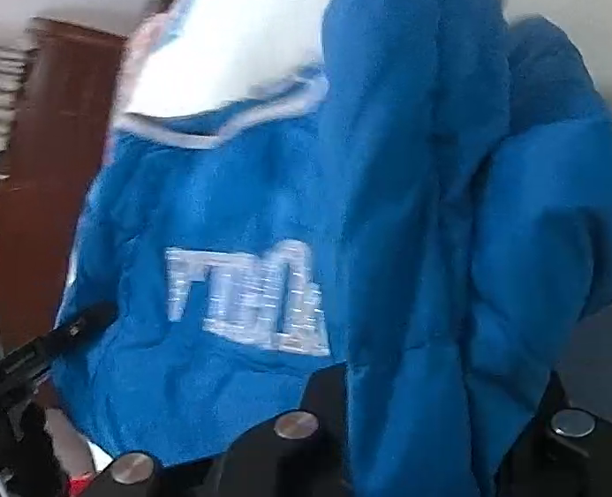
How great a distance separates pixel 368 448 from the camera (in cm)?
7.7

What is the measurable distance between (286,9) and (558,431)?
391 millimetres

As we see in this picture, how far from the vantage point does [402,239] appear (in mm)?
81

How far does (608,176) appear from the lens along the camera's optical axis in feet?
0.26

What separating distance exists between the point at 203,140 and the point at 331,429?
12.53 inches

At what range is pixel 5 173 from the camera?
7.299ft

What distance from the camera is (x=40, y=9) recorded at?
2.39m

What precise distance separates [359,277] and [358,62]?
35 millimetres

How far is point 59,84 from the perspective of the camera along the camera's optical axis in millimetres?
2363

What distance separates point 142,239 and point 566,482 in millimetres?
382

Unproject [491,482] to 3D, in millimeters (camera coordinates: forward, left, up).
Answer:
(75, -26, -37)

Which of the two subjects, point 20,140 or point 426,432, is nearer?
point 426,432

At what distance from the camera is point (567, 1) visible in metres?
0.18

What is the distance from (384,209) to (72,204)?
2565 millimetres

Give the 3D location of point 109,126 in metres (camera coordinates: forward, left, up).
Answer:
(2.478, 0.972, 0.550)

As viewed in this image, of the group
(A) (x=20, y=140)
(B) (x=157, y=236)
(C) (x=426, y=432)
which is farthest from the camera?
(A) (x=20, y=140)

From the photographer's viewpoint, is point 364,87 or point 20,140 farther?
point 20,140

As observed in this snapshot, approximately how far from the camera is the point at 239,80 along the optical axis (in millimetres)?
445

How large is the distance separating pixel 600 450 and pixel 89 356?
15.81 inches

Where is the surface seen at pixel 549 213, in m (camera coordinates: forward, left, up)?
(0.076, -0.037, 0.005)

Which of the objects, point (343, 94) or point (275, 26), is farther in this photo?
point (275, 26)

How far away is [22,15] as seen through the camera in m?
2.34

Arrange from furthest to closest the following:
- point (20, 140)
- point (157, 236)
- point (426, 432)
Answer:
point (20, 140) > point (157, 236) > point (426, 432)
